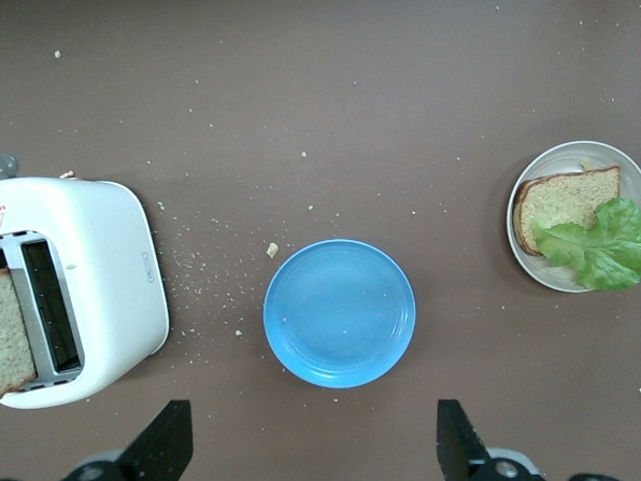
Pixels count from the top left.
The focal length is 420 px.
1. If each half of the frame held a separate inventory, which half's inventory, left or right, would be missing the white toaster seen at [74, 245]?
Right.
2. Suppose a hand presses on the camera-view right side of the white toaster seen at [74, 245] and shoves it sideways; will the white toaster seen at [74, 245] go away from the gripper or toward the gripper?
Away from the gripper.
